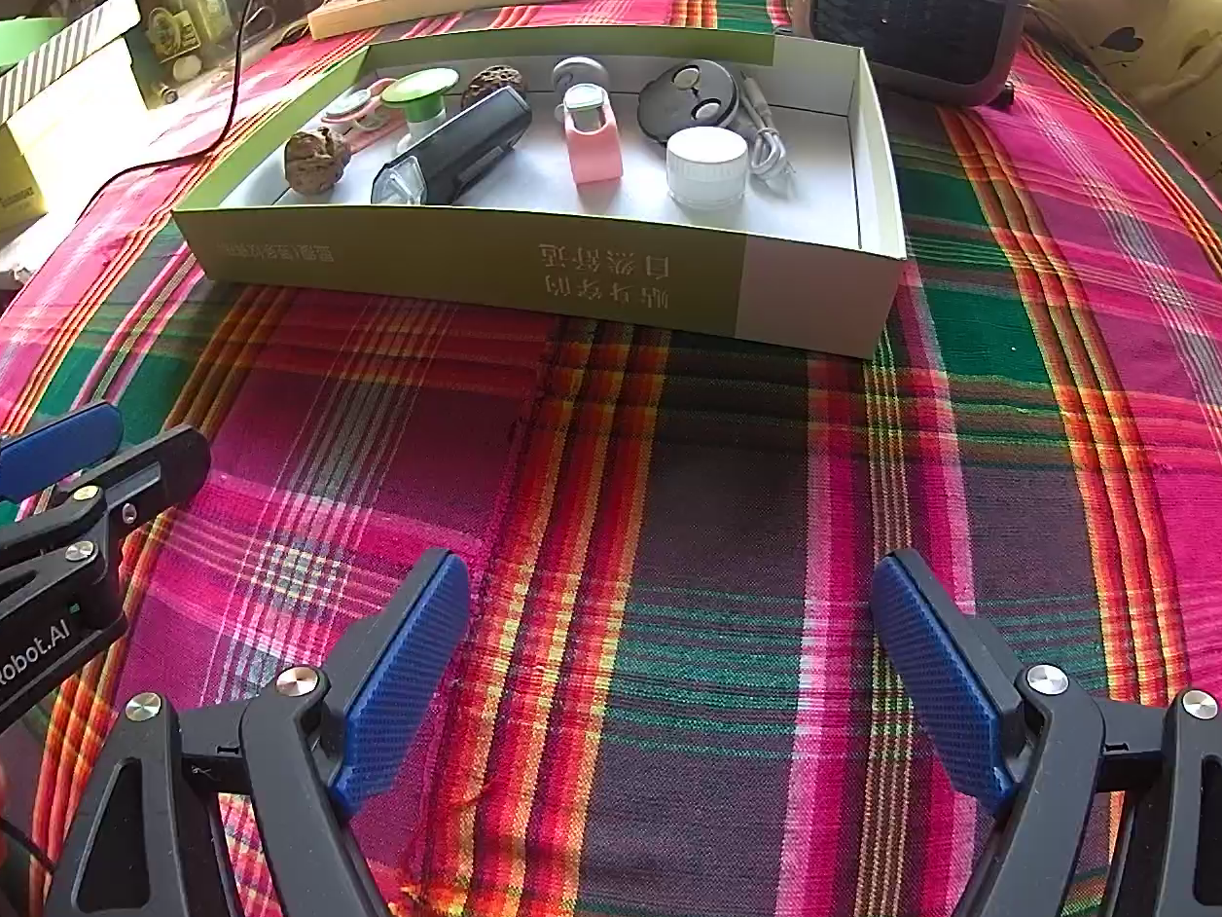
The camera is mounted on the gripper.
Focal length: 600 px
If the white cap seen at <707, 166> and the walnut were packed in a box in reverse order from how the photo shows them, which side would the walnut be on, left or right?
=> Right.
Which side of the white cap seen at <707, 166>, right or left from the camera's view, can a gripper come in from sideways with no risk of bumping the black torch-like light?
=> Right.
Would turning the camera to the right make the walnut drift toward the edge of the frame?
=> Yes.
